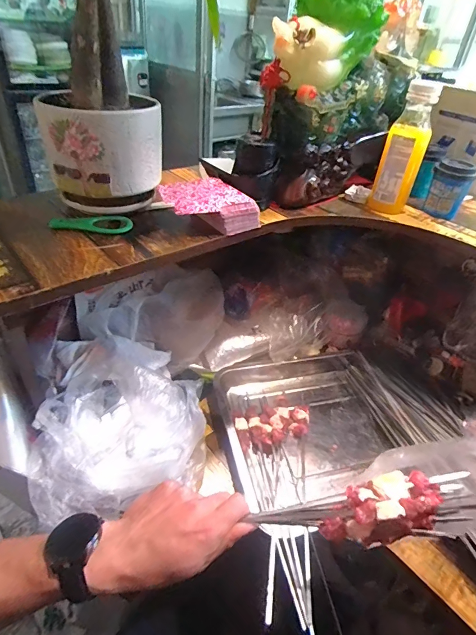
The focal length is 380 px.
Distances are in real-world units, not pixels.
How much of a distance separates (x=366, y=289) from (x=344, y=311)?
135 mm

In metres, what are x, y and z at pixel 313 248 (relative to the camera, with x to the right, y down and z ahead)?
(0.161, -0.147, 0.812)

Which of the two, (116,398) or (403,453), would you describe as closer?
(403,453)

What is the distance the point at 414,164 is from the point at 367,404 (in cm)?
38.3

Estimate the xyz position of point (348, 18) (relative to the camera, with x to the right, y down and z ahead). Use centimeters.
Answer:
(14.4, -38.9, 49.7)

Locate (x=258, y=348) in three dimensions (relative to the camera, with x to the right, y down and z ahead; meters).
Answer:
(0.040, 0.060, 0.724)

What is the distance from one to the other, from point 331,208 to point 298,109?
0.490 ft

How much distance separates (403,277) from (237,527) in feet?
2.04

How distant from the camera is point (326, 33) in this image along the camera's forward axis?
0.49 m

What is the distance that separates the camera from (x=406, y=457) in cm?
44.4

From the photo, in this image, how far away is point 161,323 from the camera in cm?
69.0

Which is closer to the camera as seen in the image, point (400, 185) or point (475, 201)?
point (400, 185)

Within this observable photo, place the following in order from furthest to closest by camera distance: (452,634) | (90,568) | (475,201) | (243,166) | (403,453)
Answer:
(452,634), (475,201), (243,166), (403,453), (90,568)

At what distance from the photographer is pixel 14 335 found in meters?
0.50

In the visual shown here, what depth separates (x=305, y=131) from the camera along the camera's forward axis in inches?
21.47

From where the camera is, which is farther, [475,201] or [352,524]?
[475,201]

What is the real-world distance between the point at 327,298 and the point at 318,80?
1.194 ft

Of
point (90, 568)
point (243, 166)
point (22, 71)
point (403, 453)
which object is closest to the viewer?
point (90, 568)

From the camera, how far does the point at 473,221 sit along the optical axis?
60.9cm

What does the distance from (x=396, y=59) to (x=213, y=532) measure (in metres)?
0.70

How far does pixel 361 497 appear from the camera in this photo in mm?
364

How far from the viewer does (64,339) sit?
60.7 centimetres

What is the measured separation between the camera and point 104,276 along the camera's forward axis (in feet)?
1.32
